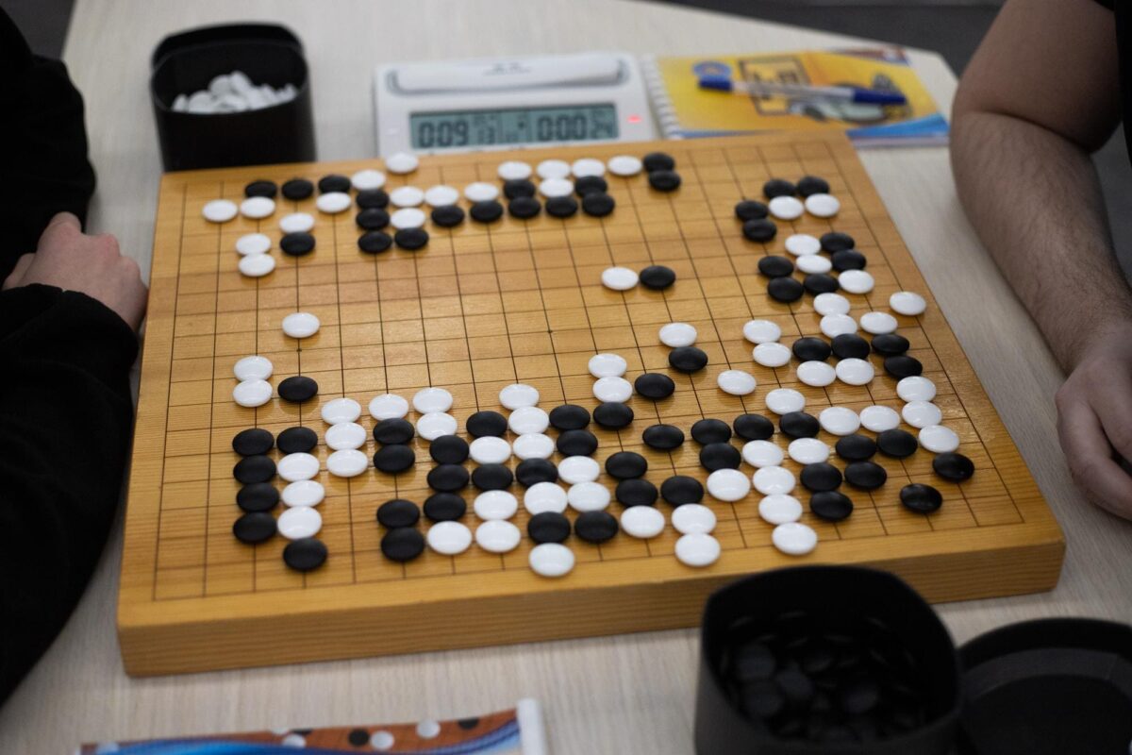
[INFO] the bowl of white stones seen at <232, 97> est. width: 10.1 cm
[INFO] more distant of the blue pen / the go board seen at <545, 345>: The blue pen
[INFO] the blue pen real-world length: 13.9 cm
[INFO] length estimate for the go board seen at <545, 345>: 43.5 cm
